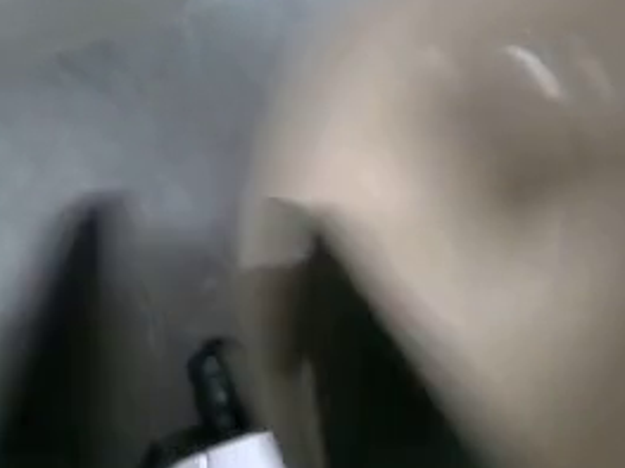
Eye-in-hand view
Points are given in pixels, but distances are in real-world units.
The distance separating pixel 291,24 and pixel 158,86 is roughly 13.3 centimeters.
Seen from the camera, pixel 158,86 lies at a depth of 69.0 centimeters.
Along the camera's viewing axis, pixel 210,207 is 70.3 centimeters out.
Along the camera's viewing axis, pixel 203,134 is 70.1 centimeters out.
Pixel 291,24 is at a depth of 72.1 centimeters.
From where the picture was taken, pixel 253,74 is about 71.2 centimeters away.
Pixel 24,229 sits 65.6 centimeters from the camera.
